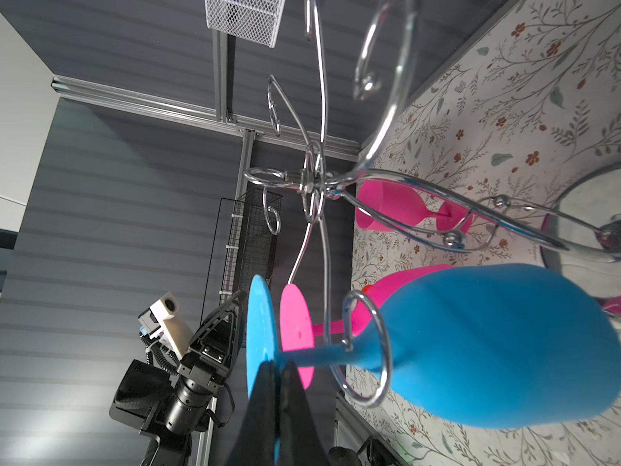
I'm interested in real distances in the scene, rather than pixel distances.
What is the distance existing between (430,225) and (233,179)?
564 mm

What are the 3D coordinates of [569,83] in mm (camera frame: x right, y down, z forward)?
(310, -170, 353)

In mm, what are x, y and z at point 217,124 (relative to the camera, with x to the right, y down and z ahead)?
(-299, -325, 796)

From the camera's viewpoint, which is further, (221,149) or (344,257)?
(344,257)

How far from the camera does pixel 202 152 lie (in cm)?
78.6

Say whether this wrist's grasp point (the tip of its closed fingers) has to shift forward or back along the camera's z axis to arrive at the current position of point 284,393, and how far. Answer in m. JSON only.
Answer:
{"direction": "back", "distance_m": 0.018}

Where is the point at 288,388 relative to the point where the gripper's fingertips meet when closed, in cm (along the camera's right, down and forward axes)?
(0.6, -0.6, -1.8)

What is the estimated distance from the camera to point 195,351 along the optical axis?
1.053ft

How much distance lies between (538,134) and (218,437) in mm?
900

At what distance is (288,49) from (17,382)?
3.237ft

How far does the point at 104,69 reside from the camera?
629 mm

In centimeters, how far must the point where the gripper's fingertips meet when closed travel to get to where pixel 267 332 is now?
1.6

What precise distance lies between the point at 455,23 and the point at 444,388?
611 millimetres

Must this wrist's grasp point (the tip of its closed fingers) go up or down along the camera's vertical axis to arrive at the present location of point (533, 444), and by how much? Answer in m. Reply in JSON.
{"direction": "down", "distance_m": 0.180}

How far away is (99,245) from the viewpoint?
66.0 centimetres

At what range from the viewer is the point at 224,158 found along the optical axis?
80.5 centimetres

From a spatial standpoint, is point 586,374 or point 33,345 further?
point 33,345

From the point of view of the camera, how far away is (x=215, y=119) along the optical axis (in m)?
0.791

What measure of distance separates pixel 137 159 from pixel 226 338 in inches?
25.53

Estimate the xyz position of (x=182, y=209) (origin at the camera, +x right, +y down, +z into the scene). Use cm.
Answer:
(-38.8, -6.7, 74.3)

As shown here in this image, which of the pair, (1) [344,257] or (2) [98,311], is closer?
(2) [98,311]

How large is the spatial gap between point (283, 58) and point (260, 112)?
21.7 centimetres

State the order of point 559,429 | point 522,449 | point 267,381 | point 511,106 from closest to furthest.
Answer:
point 267,381, point 559,429, point 522,449, point 511,106

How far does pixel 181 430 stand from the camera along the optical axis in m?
0.351

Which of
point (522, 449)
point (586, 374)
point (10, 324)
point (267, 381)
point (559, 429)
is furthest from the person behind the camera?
point (10, 324)

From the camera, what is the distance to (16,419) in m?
0.554

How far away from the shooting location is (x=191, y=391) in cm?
34.1
